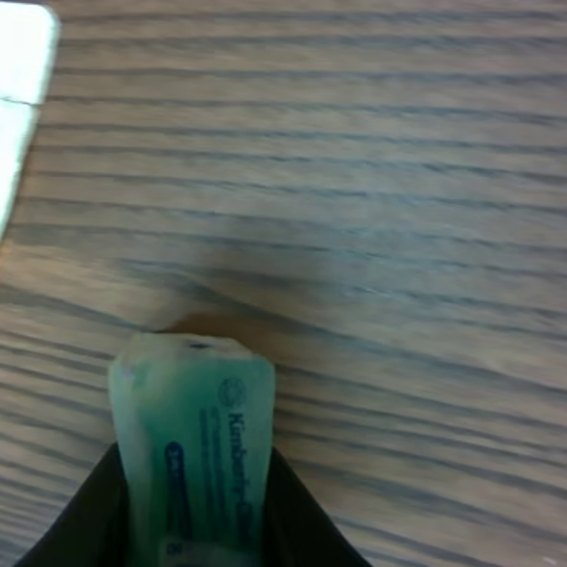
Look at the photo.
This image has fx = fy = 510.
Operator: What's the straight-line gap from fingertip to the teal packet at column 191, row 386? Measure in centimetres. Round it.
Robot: It's 3 centimetres.
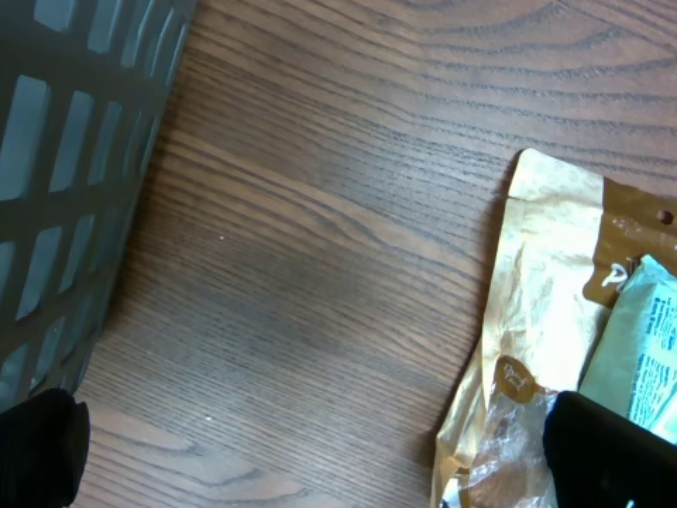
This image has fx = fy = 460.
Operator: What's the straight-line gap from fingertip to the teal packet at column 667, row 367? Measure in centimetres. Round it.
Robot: It's 19 centimetres.
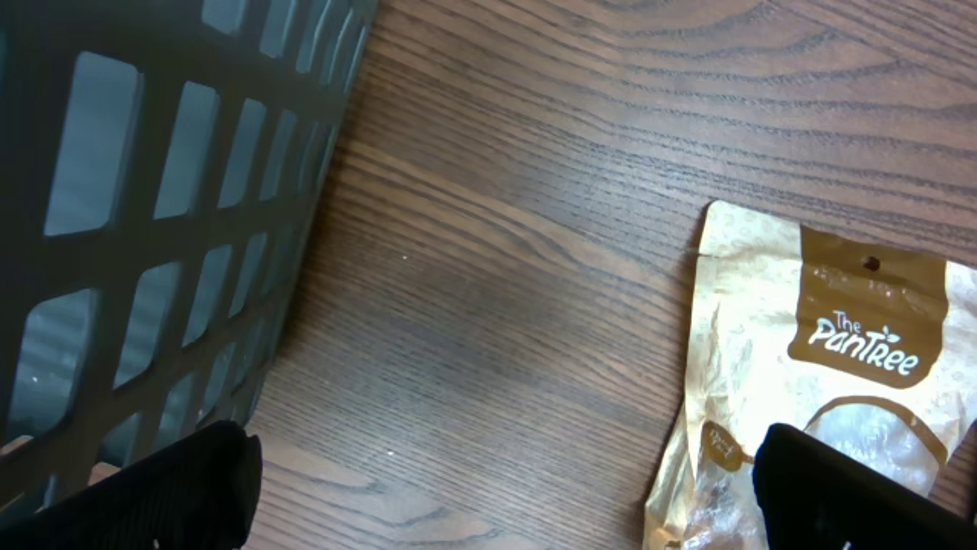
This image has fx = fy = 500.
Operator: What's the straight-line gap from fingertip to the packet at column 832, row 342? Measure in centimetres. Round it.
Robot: It's 21 centimetres.
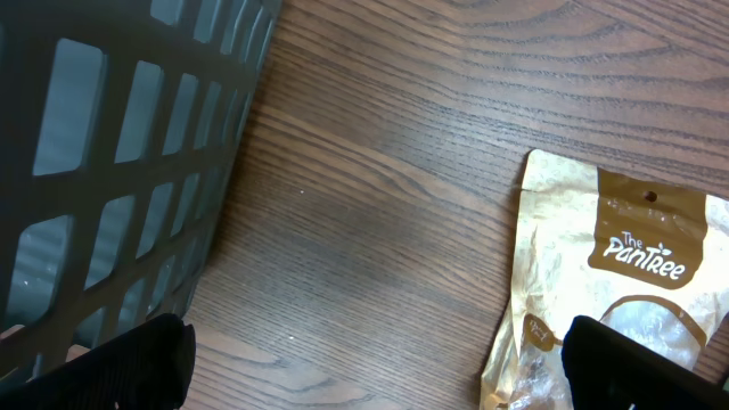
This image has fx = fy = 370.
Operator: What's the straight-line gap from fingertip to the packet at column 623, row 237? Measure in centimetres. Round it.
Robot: It's 21 centimetres.
